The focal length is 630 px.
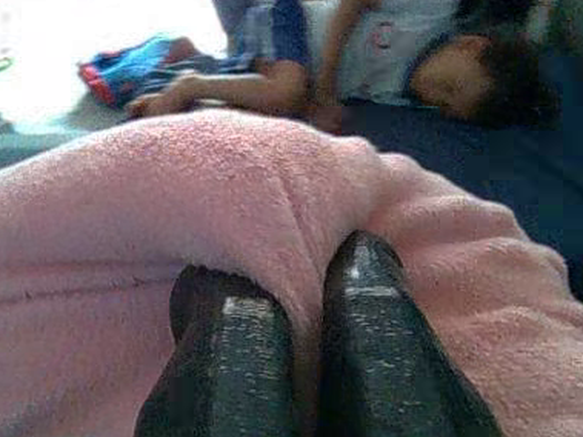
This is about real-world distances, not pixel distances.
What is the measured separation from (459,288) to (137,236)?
5.8 cm

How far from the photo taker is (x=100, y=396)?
99 mm

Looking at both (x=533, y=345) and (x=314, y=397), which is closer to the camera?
(x=314, y=397)

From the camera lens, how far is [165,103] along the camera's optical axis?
1.11 metres

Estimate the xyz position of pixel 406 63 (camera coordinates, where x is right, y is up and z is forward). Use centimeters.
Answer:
(19.7, 26.5, 108.6)

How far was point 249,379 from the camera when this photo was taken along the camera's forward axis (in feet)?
0.20

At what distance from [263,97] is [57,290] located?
3.127 feet

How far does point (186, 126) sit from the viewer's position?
0.298 feet

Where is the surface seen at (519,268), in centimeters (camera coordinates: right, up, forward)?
(4.3, -1.0, 12.2)

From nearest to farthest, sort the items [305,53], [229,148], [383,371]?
1. [383,371]
2. [229,148]
3. [305,53]

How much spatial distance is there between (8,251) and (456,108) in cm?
100.8

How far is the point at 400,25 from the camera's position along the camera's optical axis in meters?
1.07

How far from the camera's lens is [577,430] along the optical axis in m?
0.08

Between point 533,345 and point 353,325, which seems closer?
point 353,325

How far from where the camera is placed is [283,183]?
0.08 meters

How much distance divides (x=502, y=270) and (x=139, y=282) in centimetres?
6.7

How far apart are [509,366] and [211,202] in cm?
5.1

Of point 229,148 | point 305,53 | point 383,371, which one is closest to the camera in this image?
point 383,371

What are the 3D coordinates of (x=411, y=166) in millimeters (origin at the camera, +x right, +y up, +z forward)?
(26, 11, 139)

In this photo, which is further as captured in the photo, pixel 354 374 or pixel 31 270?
pixel 31 270

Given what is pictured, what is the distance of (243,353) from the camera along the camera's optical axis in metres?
0.06

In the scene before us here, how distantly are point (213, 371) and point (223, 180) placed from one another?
28mm

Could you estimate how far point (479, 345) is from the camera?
0.328ft
